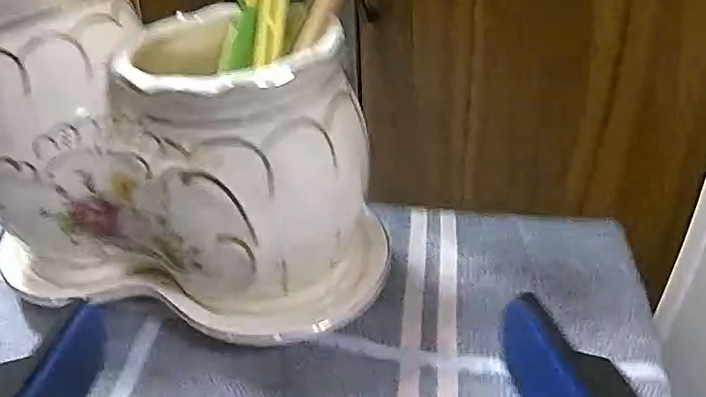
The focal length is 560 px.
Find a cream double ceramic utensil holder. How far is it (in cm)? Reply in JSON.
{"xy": [215, 195], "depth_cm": 17.1}
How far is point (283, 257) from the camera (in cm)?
18.8
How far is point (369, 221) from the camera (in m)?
0.25
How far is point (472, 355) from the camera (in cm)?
20.6
